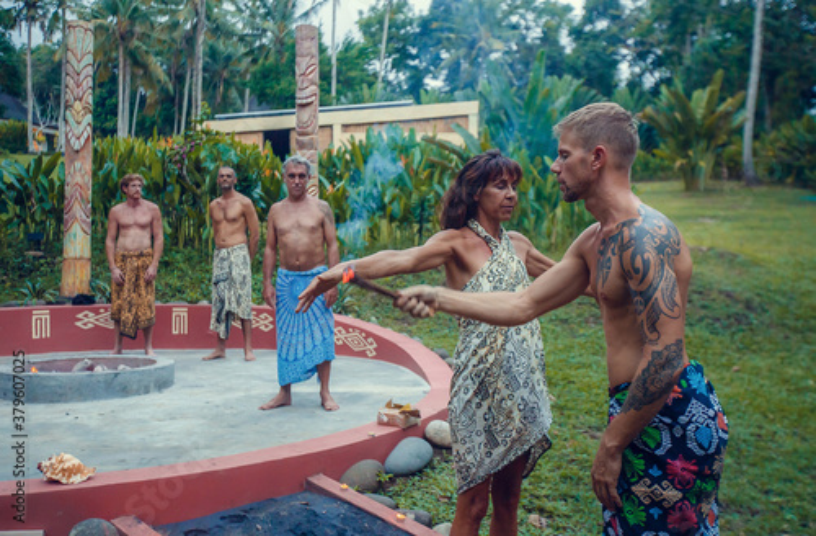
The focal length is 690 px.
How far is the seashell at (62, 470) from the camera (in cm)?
322.3
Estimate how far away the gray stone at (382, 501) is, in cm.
355.1
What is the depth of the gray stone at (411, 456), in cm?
410.5
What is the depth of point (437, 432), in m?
4.387
